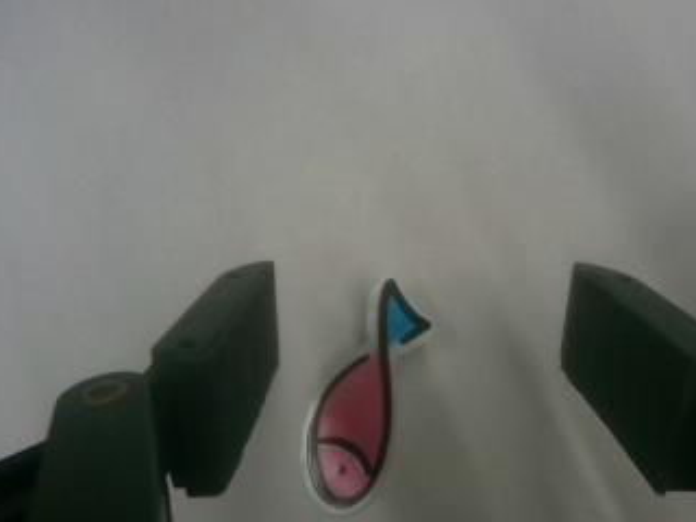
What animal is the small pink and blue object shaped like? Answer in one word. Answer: Fish
does the spot at pixel (x=94, y=383) sit further than 40 mm away from the lens Answer: Yes.
Is the small fish sticker at (x=359, y=418) less than 50 mm away from where the picture was taken? Answer: No.
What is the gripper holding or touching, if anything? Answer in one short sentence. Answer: The gripper's jaws are open and not holding anything.
Which of the spot at pixel (x=68, y=72) or the spot at pixel (x=573, y=353) is the shorter distance from the camera? Answer: spot at pixel (x=573, y=353)
Find which of the spot at pixel (x=218, y=179) and the spot at pixel (x=631, y=320) lies farther from the camera. Answer: spot at pixel (x=218, y=179)
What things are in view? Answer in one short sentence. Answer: A small pink and blue fish-shaped piece lies on a pale surface between two dark gripper jaws.
